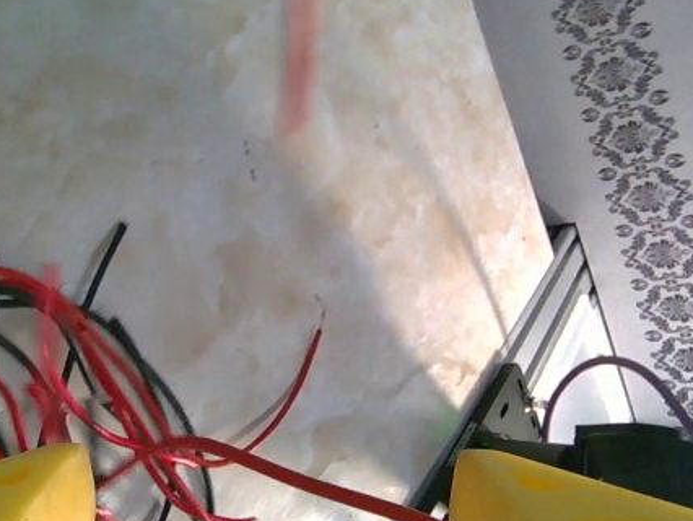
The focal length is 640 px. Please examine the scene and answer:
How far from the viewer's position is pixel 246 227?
0.31m

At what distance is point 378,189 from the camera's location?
0.40m

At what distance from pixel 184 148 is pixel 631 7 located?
1.457 ft

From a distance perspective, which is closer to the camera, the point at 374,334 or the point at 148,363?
the point at 148,363

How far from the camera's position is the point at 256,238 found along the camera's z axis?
0.31m

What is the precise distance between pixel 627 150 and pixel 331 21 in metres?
0.35

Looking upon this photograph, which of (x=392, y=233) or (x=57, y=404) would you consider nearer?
(x=57, y=404)

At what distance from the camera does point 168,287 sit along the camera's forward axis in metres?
0.27

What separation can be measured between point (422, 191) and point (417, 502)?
199 millimetres

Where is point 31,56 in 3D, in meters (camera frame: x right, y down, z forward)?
(-0.119, -0.077, 0.227)

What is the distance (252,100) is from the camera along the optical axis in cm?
32.1

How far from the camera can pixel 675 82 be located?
56.9 cm

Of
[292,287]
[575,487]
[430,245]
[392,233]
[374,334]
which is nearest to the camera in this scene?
[575,487]

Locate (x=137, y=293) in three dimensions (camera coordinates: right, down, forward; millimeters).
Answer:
(-86, 14, 254)

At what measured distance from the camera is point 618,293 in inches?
27.02

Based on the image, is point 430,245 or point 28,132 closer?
point 28,132

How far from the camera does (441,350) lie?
44.0cm

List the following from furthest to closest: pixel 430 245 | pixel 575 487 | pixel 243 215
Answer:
pixel 430 245
pixel 243 215
pixel 575 487

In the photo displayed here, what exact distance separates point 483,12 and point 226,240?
1.407 feet

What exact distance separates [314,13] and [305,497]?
0.27 m

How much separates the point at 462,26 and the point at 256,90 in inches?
10.44

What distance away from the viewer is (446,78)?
0.49 metres

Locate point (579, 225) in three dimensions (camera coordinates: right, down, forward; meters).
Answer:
(0.231, -0.035, 0.672)
